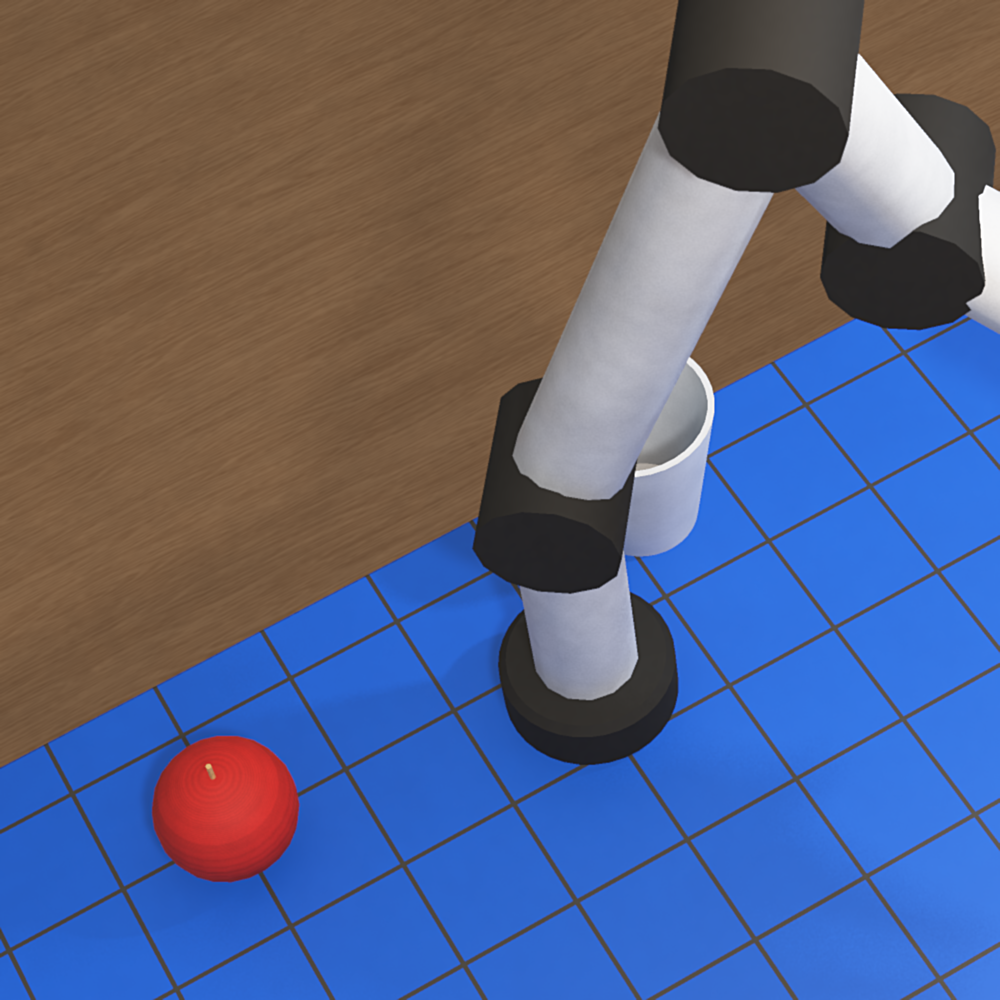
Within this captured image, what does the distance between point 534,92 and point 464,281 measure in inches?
8.76

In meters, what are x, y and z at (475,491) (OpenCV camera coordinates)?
(-0.020, -0.007, 2.342)

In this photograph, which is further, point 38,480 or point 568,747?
point 38,480

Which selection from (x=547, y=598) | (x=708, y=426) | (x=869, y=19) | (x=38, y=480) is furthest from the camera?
(x=869, y=19)

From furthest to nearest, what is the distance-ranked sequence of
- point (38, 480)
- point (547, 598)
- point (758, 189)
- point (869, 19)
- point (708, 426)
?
point (869, 19) > point (38, 480) > point (708, 426) > point (547, 598) > point (758, 189)

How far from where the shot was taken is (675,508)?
1350 mm

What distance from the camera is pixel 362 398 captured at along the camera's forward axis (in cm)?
240.7

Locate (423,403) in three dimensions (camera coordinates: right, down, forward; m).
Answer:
(-0.065, -0.082, 2.397)

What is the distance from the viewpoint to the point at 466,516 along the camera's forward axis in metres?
2.329

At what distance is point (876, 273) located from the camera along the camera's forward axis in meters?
1.094

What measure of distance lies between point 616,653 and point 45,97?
150.6cm

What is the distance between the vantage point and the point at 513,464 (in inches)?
46.32

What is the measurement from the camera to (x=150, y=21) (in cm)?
268.0

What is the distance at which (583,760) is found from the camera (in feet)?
4.326

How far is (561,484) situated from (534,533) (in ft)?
0.089

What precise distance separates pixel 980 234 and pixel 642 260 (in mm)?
147

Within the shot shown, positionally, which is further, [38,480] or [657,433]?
[38,480]

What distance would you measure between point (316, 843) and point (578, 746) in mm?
131

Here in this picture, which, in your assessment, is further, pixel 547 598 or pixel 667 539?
pixel 667 539

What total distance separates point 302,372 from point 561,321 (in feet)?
0.746

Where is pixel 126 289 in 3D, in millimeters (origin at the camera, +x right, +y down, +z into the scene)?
(-331, -187, 2501)

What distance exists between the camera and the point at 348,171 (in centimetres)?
255.0

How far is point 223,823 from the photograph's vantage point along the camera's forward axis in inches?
49.84
